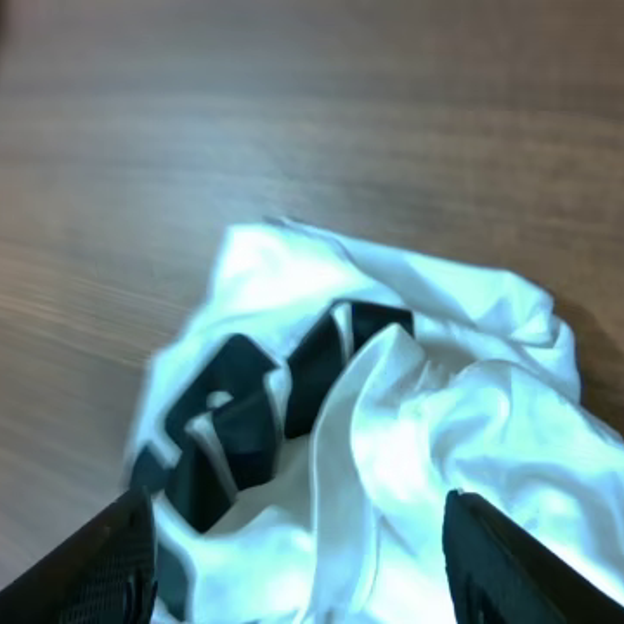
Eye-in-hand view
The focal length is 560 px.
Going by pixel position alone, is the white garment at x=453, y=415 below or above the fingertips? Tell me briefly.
In the image, the white garment at x=453, y=415 is above the fingertips.
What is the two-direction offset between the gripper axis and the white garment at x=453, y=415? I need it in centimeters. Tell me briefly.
It's 4.0cm right and 2.2cm down.
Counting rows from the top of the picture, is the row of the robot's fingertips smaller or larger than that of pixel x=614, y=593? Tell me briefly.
The row number is smaller for the robot's fingertips.
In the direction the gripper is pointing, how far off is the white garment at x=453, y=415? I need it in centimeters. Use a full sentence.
In the gripper's forward direction, the gap from the tips to the white garment measures 6.1cm.
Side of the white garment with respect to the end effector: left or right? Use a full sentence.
In the photo, the white garment is found to the right of the gripper.
